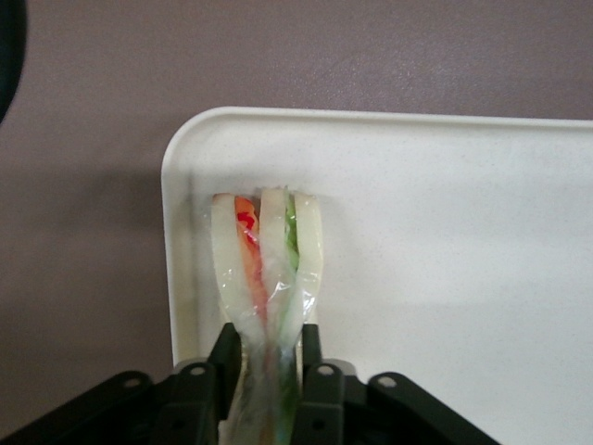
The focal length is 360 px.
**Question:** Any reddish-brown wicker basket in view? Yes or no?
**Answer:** no

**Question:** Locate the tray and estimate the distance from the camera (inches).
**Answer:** (444, 279), 7.8 inches

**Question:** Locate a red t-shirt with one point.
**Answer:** can't see any red t-shirt

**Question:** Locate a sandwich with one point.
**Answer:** (268, 269)

